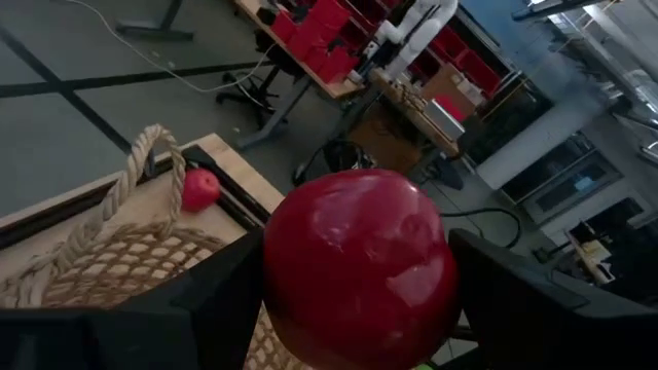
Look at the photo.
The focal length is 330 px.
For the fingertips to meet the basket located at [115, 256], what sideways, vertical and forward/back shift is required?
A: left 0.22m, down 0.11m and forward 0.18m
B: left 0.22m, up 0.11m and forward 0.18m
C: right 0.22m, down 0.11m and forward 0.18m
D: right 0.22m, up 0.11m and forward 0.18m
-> A
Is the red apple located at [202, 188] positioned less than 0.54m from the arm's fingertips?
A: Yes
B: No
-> A
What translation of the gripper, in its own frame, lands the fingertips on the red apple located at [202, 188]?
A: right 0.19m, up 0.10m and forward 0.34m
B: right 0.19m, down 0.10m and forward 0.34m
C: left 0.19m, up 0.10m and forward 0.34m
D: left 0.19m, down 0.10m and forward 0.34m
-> D
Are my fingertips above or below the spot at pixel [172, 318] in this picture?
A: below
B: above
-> B
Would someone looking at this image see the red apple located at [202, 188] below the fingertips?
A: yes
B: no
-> B
